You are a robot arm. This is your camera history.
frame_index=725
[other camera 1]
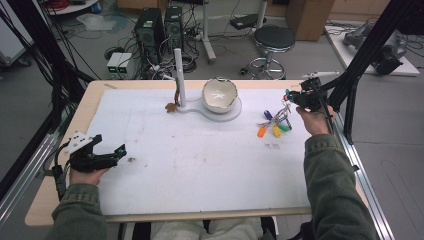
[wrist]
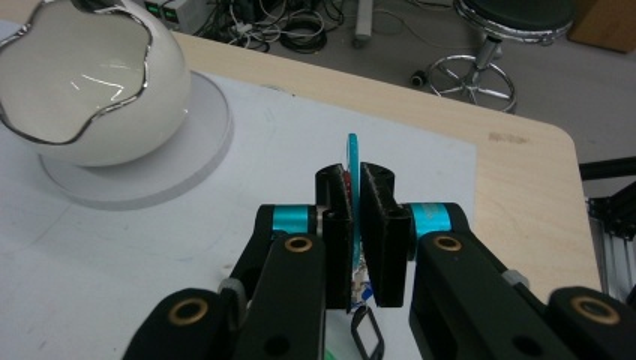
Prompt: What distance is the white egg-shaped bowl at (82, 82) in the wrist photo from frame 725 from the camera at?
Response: 11.0 inches

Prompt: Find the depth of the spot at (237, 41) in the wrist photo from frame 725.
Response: 56.0 inches

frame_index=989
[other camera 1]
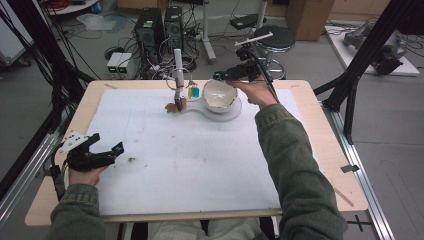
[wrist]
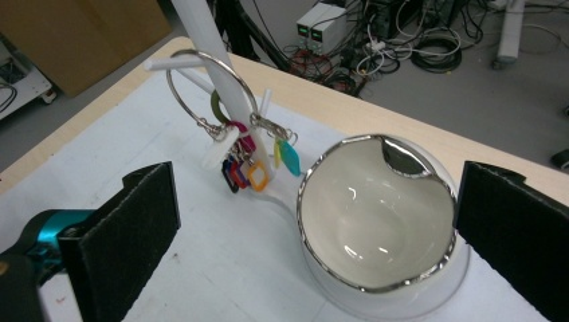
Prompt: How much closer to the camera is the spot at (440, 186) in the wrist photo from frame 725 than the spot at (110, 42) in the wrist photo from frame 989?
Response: 53.3 inches

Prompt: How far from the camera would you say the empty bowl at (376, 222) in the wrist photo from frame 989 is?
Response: 11.6 inches

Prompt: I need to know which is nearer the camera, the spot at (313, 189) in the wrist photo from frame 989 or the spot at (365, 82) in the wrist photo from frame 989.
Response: The spot at (313, 189) in the wrist photo from frame 989

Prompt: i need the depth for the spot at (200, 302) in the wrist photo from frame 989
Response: 11.9 inches

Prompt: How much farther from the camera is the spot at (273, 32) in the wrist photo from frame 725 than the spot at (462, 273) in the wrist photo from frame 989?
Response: 48.1 inches

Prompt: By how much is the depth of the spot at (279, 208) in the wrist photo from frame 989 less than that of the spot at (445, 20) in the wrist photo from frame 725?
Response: 51.5 inches

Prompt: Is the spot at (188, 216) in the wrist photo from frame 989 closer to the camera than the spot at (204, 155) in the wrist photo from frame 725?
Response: No

